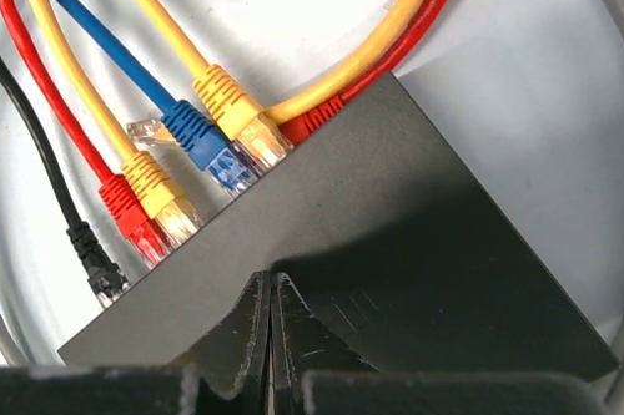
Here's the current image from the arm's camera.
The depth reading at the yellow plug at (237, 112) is 15 centimeters.
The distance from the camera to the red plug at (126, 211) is 17 centimeters.
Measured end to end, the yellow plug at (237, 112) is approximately 4 centimeters.
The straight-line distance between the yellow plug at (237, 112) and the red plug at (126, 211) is 5 centimeters.
